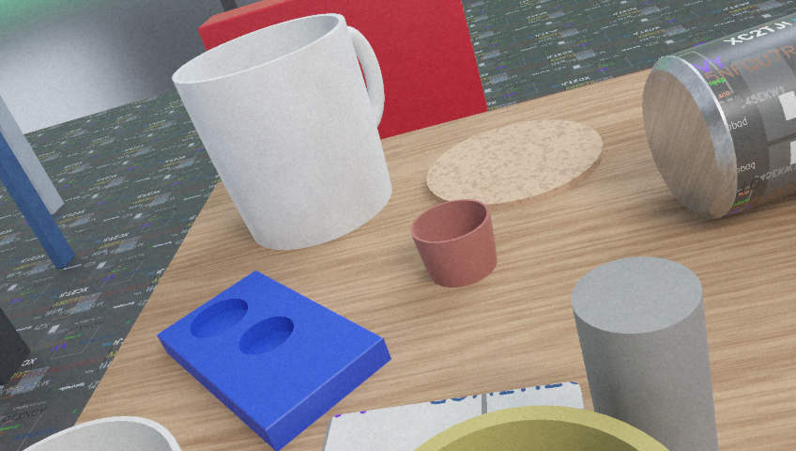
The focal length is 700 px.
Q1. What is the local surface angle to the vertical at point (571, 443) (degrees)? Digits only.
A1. 0

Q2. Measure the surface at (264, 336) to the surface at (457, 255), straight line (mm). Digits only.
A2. 89

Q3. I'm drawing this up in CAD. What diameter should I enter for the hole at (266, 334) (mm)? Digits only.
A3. 23

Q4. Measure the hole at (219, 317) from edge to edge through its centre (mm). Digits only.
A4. 27

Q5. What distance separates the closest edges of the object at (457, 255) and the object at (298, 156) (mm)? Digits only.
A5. 60

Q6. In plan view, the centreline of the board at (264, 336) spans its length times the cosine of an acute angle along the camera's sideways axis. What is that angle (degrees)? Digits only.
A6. 49

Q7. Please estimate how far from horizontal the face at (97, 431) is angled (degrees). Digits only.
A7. 90

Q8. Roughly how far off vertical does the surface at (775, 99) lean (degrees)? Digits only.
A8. 33

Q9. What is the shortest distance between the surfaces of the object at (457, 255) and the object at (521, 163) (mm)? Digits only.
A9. 30

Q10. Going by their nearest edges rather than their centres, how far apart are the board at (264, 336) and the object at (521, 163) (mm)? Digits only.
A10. 93

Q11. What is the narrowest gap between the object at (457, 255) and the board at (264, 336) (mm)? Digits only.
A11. 41

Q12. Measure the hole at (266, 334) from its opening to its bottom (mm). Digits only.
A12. 8

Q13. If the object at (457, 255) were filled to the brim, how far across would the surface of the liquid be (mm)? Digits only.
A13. 32

